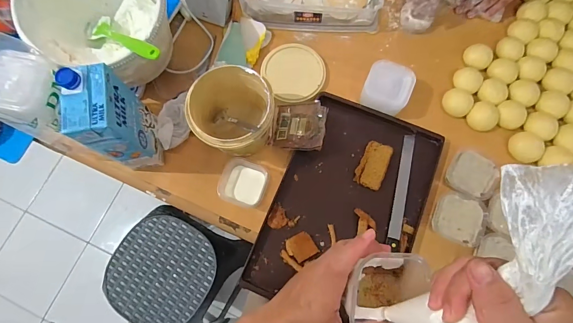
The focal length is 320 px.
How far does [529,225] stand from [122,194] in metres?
1.39

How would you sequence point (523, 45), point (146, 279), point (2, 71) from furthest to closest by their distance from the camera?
point (146, 279), point (523, 45), point (2, 71)

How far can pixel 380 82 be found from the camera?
0.58m

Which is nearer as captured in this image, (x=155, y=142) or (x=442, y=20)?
(x=155, y=142)

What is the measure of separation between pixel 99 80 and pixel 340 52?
438mm

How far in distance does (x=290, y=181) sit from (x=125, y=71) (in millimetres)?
323

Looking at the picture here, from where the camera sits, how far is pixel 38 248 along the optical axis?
140.4 centimetres

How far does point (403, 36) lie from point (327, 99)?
21.5 cm

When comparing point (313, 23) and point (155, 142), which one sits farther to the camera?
point (313, 23)

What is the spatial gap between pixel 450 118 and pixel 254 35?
1.341 ft

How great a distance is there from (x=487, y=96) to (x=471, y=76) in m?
0.05

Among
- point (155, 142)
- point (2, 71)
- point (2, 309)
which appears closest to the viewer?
point (2, 71)

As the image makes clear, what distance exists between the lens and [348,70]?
2.132ft

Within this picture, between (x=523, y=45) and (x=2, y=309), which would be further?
(x=2, y=309)

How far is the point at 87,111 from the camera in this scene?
1.352 feet

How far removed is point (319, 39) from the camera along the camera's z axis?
0.66 metres

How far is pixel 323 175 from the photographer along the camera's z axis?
58.4 centimetres

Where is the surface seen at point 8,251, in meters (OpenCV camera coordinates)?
(-1.139, 0.369, 1.331)

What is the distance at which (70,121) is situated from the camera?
0.41 metres

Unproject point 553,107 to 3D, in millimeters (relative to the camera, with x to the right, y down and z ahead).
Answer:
(482, -97, 586)

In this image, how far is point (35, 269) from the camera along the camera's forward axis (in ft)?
4.60

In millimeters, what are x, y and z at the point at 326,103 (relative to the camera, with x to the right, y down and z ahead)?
(74, -109, 608)

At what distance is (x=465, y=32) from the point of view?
0.65 meters
